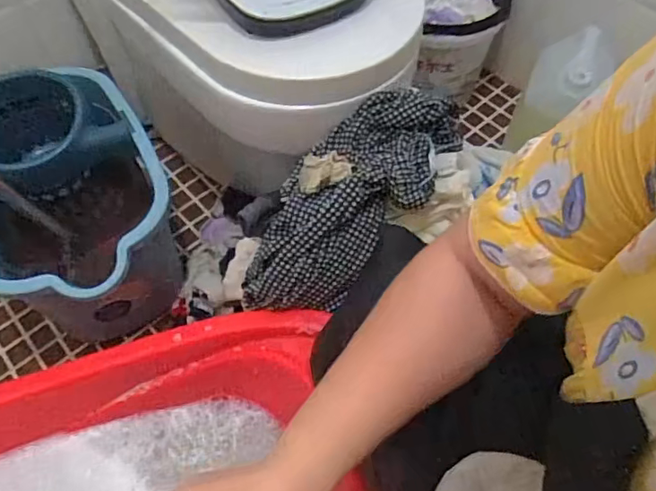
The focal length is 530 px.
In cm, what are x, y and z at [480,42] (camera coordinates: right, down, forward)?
(30.3, -40.2, 104.8)

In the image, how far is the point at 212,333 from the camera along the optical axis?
0.676m

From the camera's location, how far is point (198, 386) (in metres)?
0.719

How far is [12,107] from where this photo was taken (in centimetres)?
80.6

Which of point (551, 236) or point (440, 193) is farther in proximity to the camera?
point (440, 193)

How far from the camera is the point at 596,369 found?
30.6cm

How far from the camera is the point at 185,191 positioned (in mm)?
1095

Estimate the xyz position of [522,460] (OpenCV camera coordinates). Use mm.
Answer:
(159, 176, 432)

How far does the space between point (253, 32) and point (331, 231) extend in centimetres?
26.8

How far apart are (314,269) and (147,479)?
356 mm

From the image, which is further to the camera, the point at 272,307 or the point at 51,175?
the point at 51,175

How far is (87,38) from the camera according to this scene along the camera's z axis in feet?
3.442

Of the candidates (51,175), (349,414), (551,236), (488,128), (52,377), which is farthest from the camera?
(488,128)

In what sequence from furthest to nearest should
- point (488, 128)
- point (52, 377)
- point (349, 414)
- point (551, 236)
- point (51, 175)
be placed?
point (488, 128) → point (51, 175) → point (52, 377) → point (349, 414) → point (551, 236)

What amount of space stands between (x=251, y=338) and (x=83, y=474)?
0.289m

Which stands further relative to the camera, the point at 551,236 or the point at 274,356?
the point at 274,356

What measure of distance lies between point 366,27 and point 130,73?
650mm

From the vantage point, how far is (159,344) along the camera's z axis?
0.677 meters

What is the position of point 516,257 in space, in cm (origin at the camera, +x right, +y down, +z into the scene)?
(11.6, 0.7, 32.6)

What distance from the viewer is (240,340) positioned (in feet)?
2.222

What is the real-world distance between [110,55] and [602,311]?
1074 mm

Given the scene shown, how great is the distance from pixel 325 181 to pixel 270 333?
0.678 ft

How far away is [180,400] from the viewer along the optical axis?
2.395 feet
